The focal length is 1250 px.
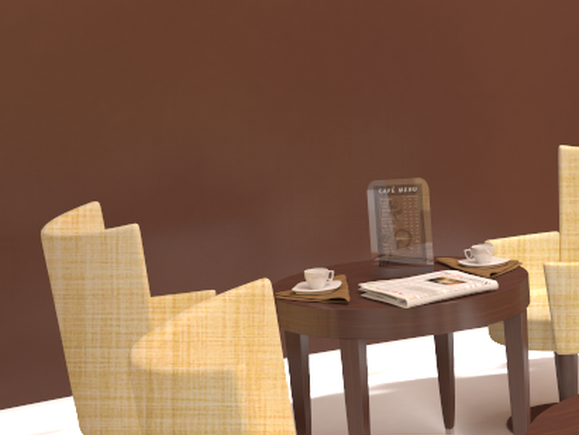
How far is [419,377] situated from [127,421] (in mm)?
2075

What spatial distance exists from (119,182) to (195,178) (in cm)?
33

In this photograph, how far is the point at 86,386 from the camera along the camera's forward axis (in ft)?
12.4

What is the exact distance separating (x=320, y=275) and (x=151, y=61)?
5.46 feet

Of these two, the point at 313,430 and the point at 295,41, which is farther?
the point at 295,41

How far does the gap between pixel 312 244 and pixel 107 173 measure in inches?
38.1

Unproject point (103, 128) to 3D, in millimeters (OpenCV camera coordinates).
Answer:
(-769, -371, 5263)

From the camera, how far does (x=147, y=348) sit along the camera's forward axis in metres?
2.17

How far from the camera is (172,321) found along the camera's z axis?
7.72ft

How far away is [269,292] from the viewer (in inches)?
99.2

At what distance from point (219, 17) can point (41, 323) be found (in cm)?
148

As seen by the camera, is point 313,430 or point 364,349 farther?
point 313,430

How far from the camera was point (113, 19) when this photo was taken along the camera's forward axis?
5234 mm

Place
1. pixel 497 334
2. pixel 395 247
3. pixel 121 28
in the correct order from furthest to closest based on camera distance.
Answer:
1. pixel 121 28
2. pixel 497 334
3. pixel 395 247

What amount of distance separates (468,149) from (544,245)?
3.23 feet

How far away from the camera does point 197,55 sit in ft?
17.6

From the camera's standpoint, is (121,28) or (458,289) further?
(121,28)

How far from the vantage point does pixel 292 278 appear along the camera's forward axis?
4390mm

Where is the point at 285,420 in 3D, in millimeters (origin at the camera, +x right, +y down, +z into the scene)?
(-7, 404, 2523)

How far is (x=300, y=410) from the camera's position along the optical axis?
14.5 ft

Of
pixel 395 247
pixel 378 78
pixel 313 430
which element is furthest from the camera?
pixel 378 78

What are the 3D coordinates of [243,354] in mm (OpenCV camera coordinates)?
(-89, 267, 2482)

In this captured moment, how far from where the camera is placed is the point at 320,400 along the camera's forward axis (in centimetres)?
529
